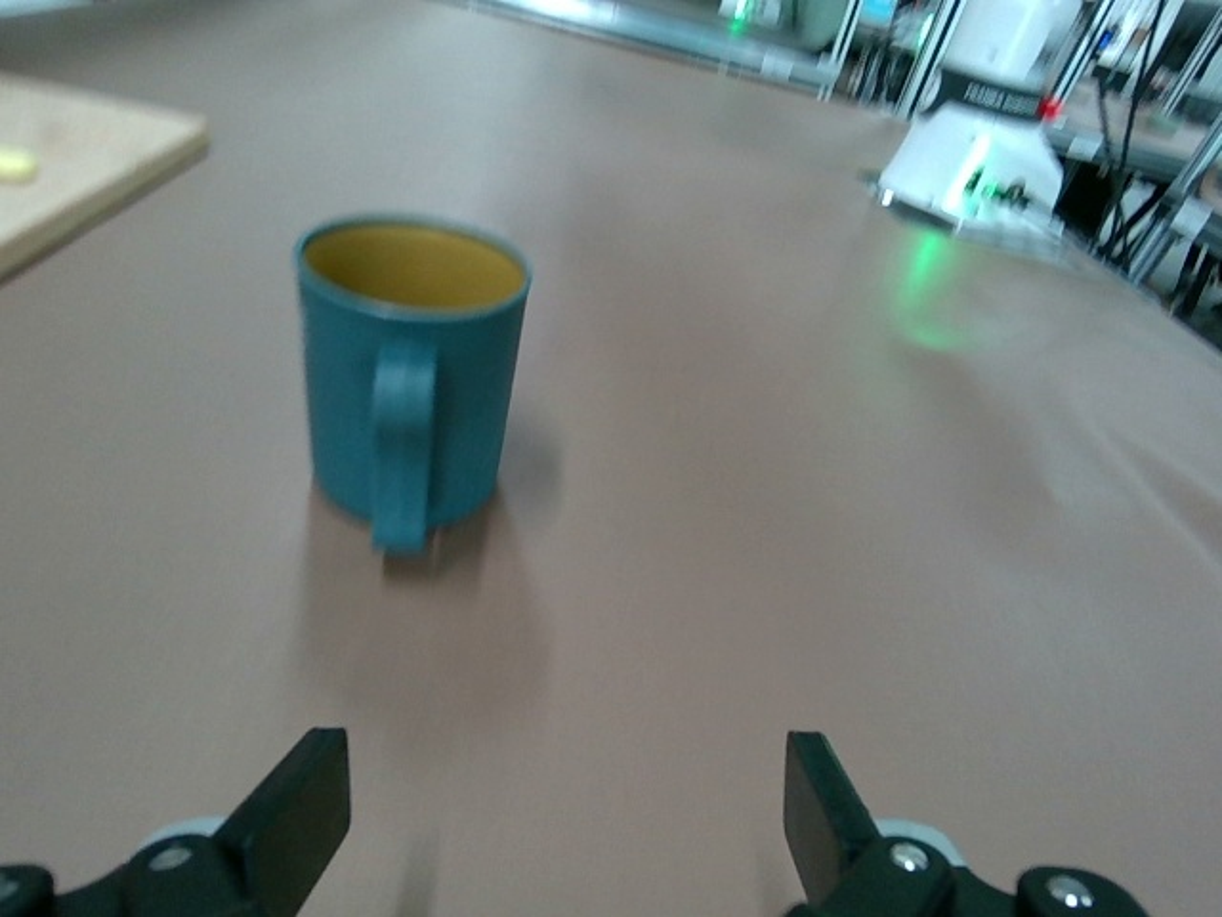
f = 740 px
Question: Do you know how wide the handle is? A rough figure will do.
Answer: roughly 2 centimeters

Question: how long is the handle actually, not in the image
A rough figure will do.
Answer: About 7 centimeters.

